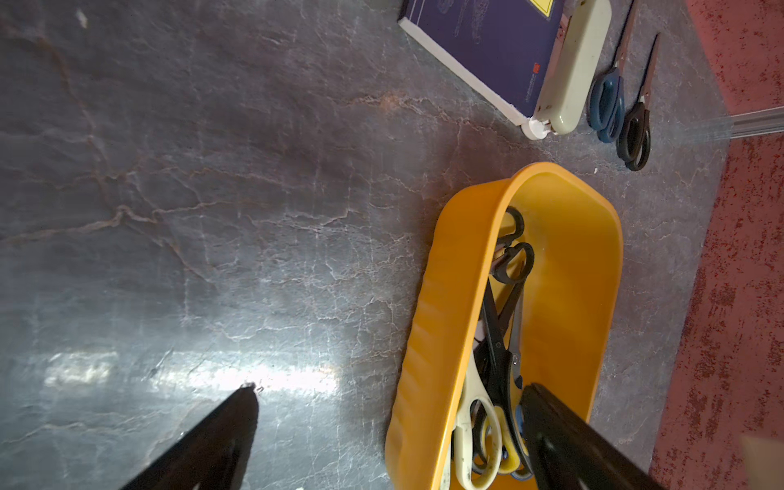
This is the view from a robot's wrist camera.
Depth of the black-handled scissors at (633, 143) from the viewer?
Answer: 13.4 inches
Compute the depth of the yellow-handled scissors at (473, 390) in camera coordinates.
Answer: 8.0 inches
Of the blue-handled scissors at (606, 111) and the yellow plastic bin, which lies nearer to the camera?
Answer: The yellow plastic bin
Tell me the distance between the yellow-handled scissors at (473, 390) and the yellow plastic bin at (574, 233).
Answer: 6.1 inches
